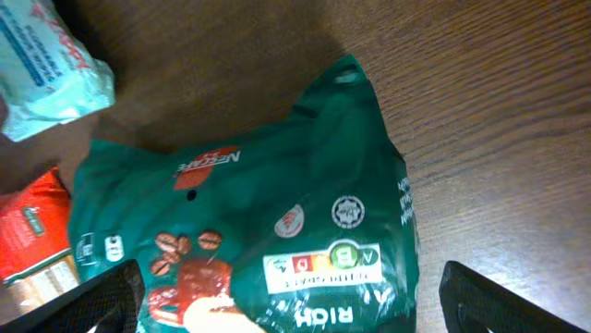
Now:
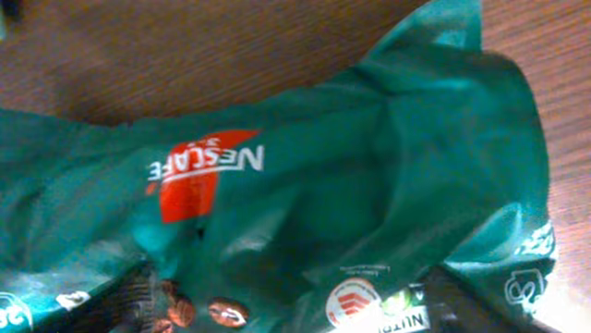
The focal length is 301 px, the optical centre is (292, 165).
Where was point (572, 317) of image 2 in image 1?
hidden
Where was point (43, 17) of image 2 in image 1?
[134, 91]
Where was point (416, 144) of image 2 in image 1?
[318, 141]
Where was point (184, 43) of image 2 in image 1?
[208, 100]
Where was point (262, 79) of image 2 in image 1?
[254, 117]
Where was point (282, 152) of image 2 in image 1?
[248, 149]
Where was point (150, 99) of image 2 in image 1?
[189, 134]
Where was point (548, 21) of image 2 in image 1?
[424, 70]
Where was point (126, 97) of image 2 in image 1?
[175, 134]
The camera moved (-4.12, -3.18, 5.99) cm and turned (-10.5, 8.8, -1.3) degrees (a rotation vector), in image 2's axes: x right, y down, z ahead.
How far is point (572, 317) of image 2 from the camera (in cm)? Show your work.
Same point in image 1: hidden, so can't triangulate
Estimated depth ≈ 14.5 cm
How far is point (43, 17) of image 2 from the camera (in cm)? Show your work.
Same point in image 1: (134, 91)
Lens distortion: small
With the camera's turn undone = (134, 91) rotated by (10.5, -8.8, 1.3) degrees = (57, 12)
Shift in x = 57 − 43 = 14 px
Pixels from centre = 57 − 292 = -235 px
Depth = (focal length × move right − pixels from centre × move ahead) ÷ shift = (301 × (-4.12) − (-235) × 5.99) ÷ 14 = (-1240.12 − (-1407.65)) ÷ 14 = 167.53 ÷ 14 = 12.0 cm
